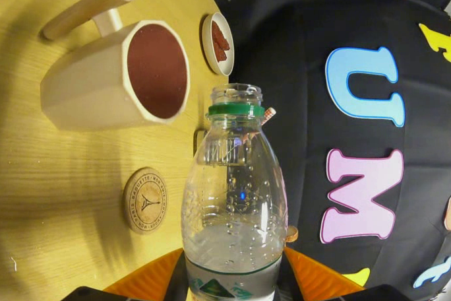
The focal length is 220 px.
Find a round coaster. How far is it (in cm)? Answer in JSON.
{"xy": [146, 196], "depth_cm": 25.2}
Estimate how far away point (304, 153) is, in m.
0.655
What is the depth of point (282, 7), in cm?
64.8
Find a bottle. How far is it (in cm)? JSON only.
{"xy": [233, 196], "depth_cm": 10.0}
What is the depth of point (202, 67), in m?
0.467
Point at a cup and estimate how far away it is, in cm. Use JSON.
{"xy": [116, 85], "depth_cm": 8.2}
